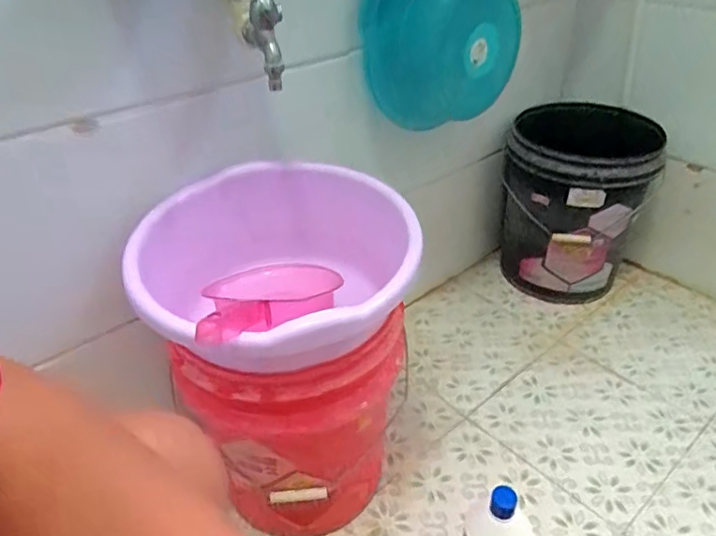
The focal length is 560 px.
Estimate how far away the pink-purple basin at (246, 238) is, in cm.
69.1
